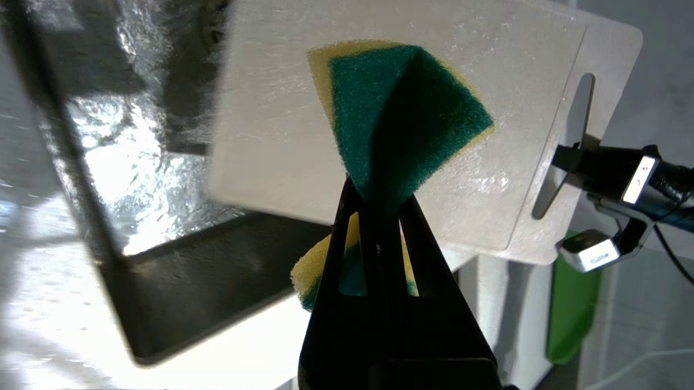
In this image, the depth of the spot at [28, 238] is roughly 24.1 centimetres.
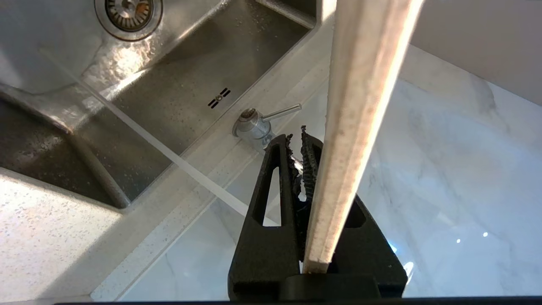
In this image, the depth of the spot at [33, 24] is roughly 37.6 centimetres.
